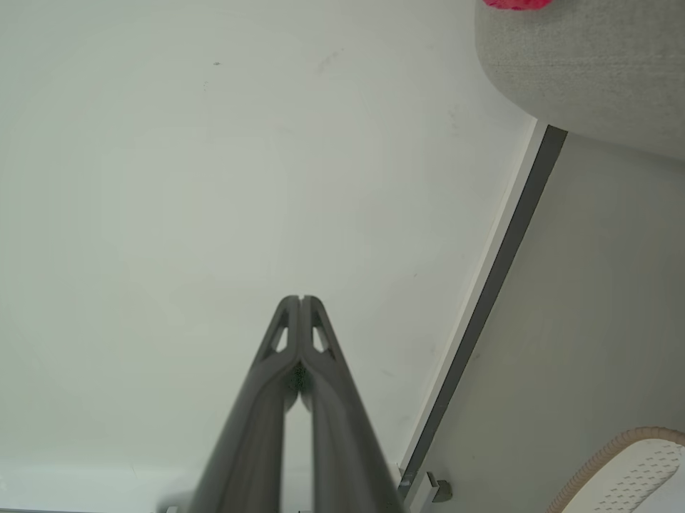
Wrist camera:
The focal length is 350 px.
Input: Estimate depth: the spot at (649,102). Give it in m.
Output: 0.207
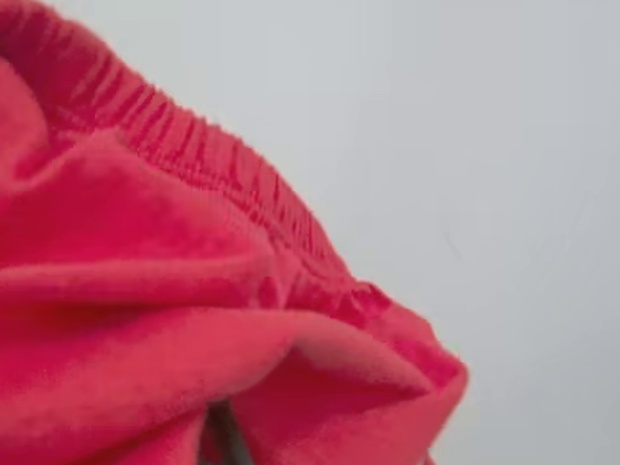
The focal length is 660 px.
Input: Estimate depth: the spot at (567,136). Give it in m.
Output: 0.566
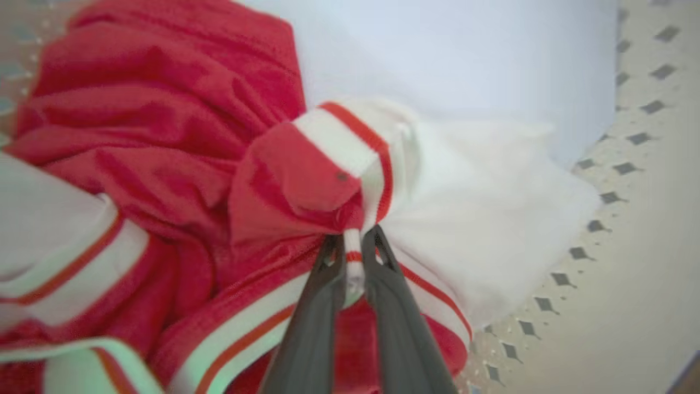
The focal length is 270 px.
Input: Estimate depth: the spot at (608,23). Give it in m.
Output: 0.204
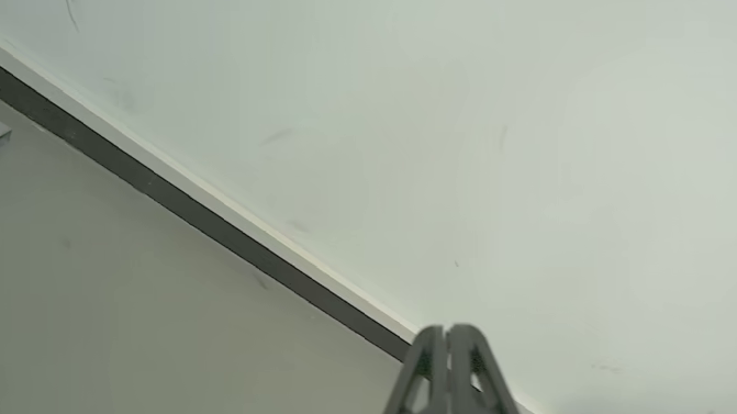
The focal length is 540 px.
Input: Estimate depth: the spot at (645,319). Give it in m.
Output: 0.690
